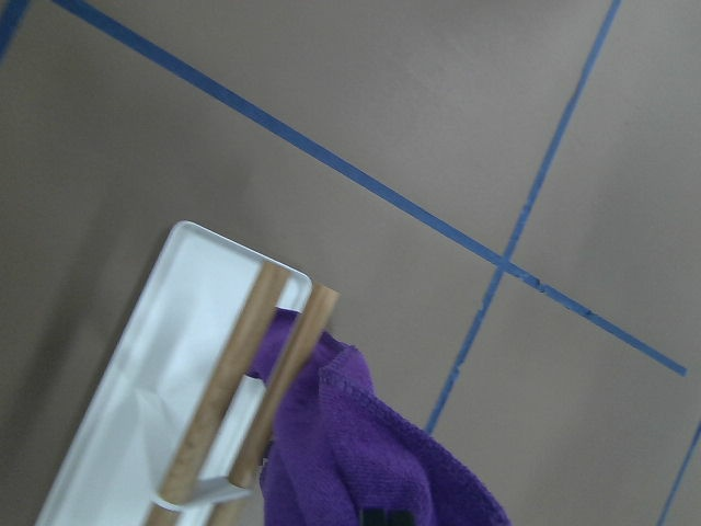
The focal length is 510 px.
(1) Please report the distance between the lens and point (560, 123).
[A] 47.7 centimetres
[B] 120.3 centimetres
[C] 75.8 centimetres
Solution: A
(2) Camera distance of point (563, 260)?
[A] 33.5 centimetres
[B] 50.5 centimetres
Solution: B
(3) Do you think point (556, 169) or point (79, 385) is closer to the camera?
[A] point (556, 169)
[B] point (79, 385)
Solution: B
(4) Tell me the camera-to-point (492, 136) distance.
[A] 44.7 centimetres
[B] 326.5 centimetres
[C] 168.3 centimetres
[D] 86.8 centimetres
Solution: A
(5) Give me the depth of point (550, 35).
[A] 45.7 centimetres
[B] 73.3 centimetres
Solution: A
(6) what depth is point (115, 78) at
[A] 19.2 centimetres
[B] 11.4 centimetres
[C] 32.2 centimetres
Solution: C
